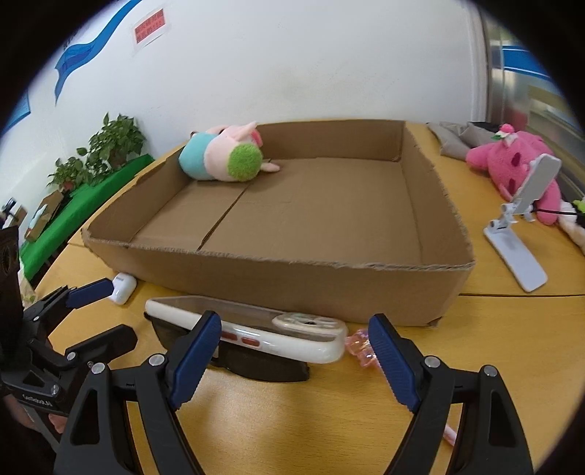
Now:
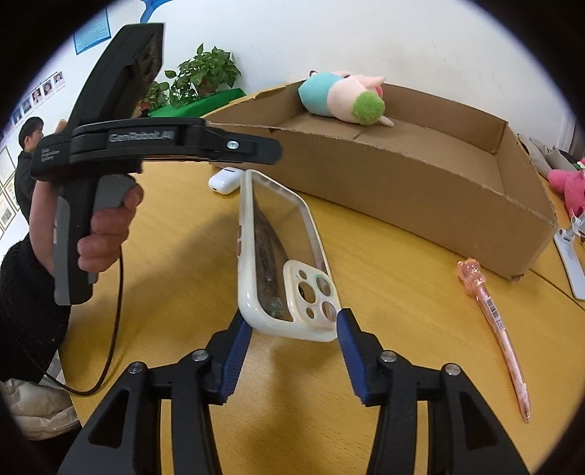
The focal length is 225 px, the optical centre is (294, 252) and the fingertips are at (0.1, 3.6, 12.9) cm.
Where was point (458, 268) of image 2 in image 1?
[347, 345]
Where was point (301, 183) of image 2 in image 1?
[182, 286]
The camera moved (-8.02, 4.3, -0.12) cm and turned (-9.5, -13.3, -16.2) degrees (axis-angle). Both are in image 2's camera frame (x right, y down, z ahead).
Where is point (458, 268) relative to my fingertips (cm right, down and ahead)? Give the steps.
Same point in image 1: (347, 345)
Lens distortion: too large to triangulate
Depth ≈ 15.0 cm
Right of the camera ≈ 13.7 cm
Down from the camera ≈ 1.3 cm
Offset = (right, down, depth) − fingertips = (13.7, 1.3, 15.0) − (0.1, 3.6, 12.9) = (13.6, -2.3, 2.1) cm
Between the fingers? no
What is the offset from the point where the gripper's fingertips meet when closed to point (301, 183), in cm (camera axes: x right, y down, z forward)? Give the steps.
Same point in image 1: (182, 286)
Lens distortion: too large to triangulate
Depth ≈ 23.0 cm
Right of the camera ≈ 0.8 cm
Down from the camera ≈ -7.3 cm
Offset = (right, down, depth) − fingertips = (0.8, -7.3, 23.0) − (0.1, 3.6, 12.9) = (0.7, -10.9, 10.1) cm
Between the fingers? no
